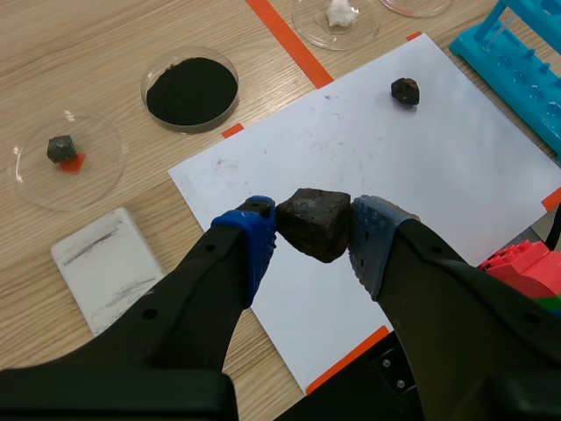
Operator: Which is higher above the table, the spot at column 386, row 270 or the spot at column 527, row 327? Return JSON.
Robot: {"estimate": "spot at column 527, row 327"}
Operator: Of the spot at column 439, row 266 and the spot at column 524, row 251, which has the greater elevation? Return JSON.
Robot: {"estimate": "spot at column 439, row 266"}
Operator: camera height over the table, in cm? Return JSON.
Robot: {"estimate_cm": 27.0}
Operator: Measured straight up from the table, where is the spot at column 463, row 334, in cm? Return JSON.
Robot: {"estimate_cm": 18.2}
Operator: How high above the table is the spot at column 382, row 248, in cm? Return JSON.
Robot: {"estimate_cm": 15.1}
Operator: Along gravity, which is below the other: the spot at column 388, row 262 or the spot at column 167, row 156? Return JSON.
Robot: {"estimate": "spot at column 167, row 156"}
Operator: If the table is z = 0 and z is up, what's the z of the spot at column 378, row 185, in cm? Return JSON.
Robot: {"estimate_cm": 0.0}
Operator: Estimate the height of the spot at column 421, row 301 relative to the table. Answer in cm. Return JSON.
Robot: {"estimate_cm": 16.6}
